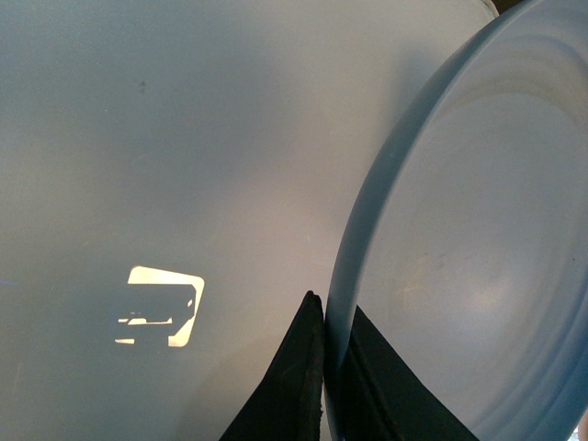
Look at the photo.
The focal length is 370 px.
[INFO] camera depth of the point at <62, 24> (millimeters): 296
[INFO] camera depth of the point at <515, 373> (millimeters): 182
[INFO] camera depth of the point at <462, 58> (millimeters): 86
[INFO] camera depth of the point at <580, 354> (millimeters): 197
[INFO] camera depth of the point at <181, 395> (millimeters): 359
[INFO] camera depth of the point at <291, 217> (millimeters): 415
